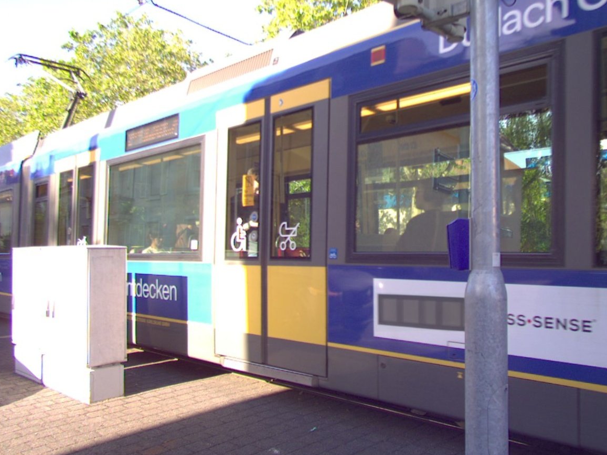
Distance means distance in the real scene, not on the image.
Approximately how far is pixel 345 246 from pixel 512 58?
9.45ft

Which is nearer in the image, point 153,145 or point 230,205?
point 230,205

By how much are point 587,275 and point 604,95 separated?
9.64ft

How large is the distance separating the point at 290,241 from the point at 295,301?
0.49m

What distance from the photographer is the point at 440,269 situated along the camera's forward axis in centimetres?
335

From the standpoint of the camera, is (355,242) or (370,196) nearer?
(370,196)

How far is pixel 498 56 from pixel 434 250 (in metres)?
1.72

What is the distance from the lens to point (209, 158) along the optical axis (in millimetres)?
5565

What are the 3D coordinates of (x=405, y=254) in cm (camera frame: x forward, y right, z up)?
(351, 70, -18)

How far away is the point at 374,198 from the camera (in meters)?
4.00

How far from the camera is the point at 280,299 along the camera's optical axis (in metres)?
4.48

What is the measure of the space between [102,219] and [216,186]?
3.14 meters

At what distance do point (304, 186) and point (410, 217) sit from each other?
3.40 feet

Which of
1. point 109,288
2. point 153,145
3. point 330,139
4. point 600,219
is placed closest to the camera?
point 600,219

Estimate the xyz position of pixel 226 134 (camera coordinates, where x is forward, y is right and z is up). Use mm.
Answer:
(5422, -774, 916)

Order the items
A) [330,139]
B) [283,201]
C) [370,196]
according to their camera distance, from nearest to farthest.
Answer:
[370,196] → [330,139] → [283,201]

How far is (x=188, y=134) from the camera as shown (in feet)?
18.5

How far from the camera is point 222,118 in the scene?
5203 mm

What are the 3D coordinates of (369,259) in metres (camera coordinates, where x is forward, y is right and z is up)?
(3.81, 0.49, -0.23)

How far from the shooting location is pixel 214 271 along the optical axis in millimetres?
5187

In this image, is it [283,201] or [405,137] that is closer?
[283,201]

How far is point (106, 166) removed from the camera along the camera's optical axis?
712 centimetres

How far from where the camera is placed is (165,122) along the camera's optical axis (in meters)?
5.99
